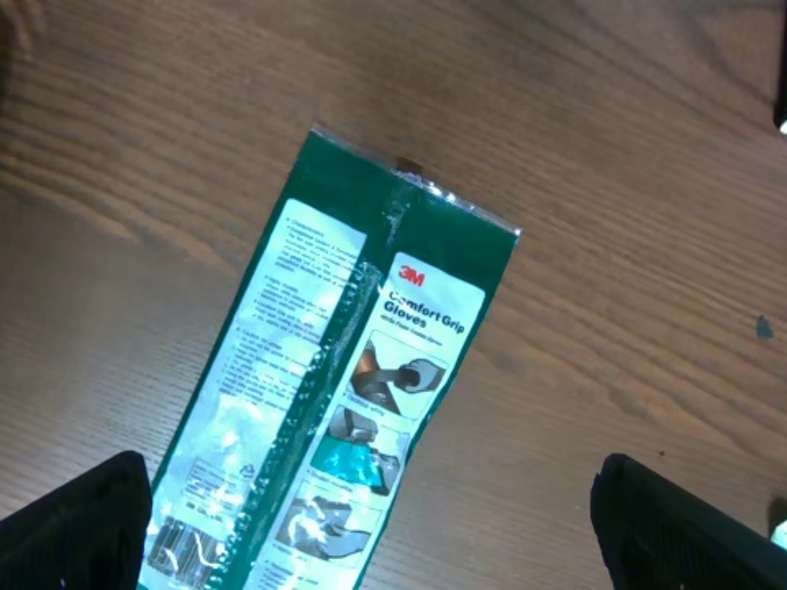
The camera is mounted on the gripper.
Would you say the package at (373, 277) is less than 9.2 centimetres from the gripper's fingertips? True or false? false
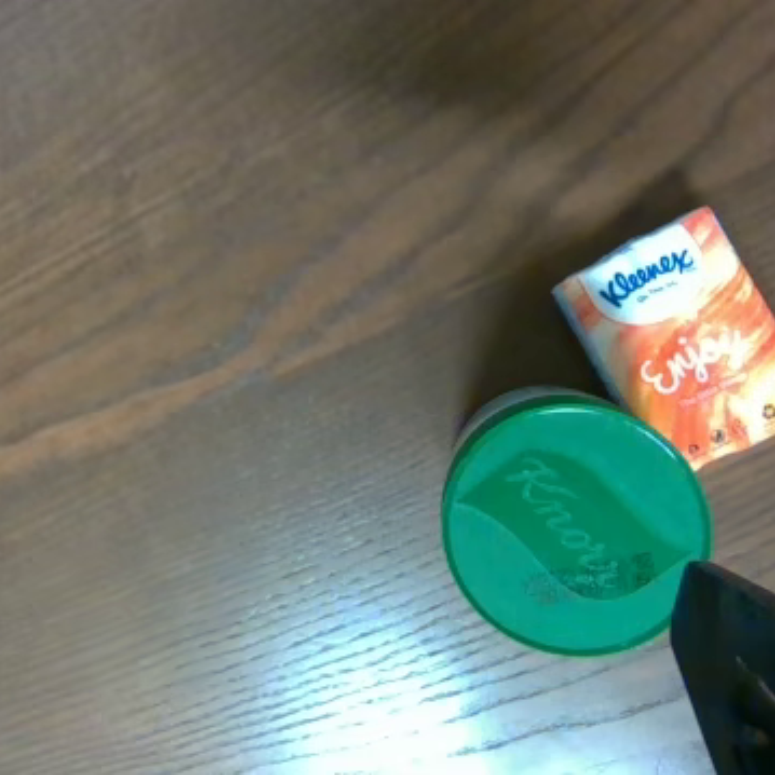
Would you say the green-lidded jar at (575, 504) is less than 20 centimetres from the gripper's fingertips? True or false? true
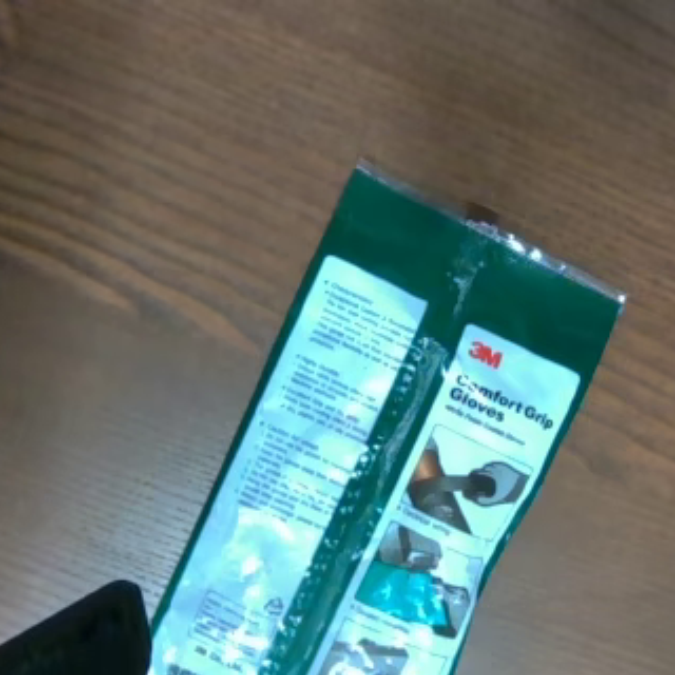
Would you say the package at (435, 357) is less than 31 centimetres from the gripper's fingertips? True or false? true
